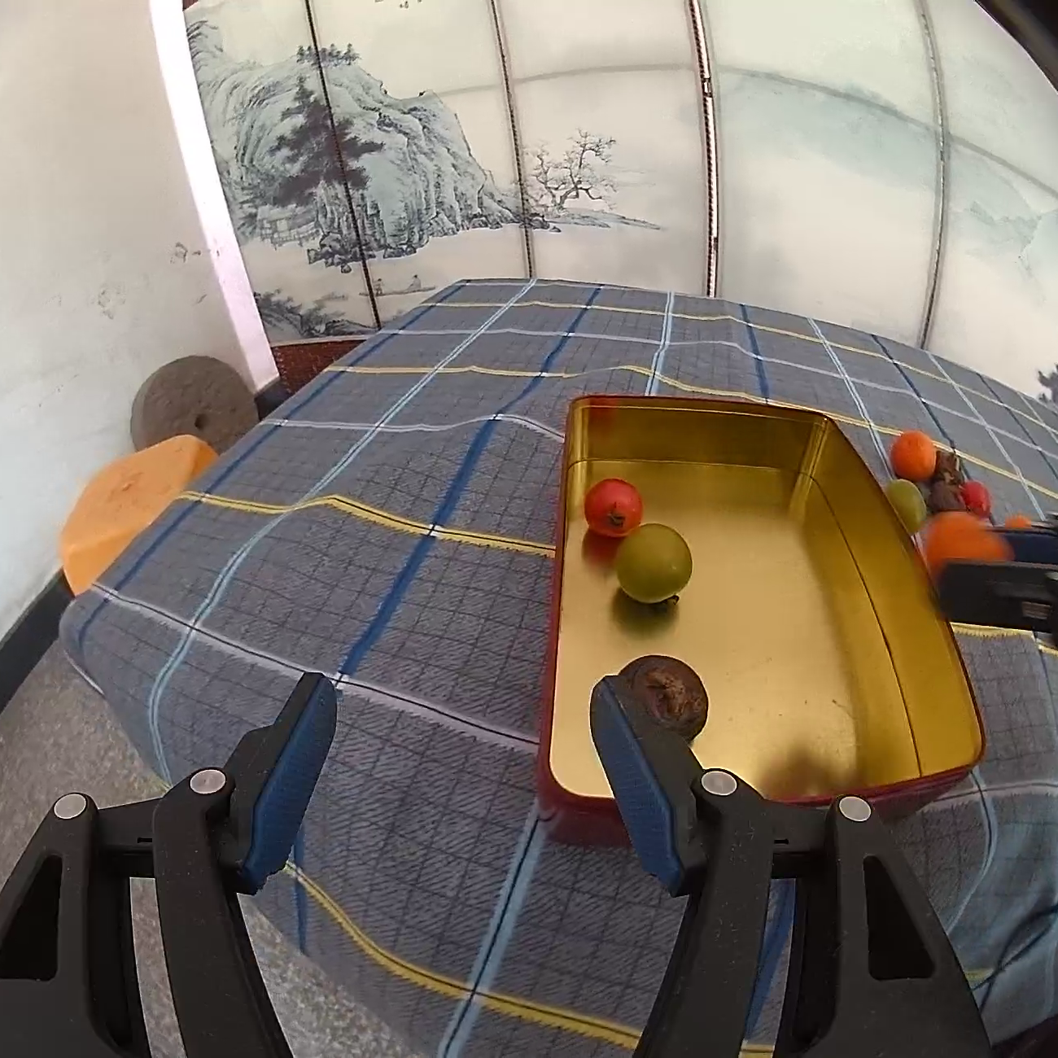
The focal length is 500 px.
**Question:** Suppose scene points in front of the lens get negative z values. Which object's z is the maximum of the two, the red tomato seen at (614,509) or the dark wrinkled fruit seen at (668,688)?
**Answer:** The dark wrinkled fruit

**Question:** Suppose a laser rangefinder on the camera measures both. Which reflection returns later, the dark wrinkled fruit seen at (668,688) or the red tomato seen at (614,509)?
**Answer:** The red tomato

